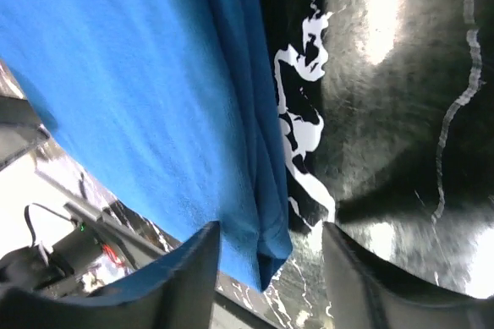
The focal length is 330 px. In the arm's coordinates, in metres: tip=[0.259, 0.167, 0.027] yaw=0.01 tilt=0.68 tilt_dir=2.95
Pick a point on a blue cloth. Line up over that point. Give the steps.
Blue cloth: pixel (145, 74)
Where the gripper would land: (270, 227)
Error right in the image: about -0.045 m
Error up in the image: about 0.064 m
Image right, in the arm's axes = (cos(yaw), sin(yaw)) = (cos(0.01), sin(0.01)) = (1.000, 0.010)
Image up, in the arm's axes = (-sin(yaw), cos(yaw)) = (-0.010, 1.000)
Move = error right * image right + error up * image up = -0.045 * (1.000, 0.010) + 0.064 * (-0.010, 1.000) = (-0.046, 0.064) m
Goal = tip + move = (0.259, 0.167) + (-0.046, 0.064) = (0.213, 0.231) m
Length of the move = sqrt((-0.046)^2 + 0.064^2) = 0.079 m
Lined up before the move (within 0.02 m)? 0.079 >= 0.02, so no
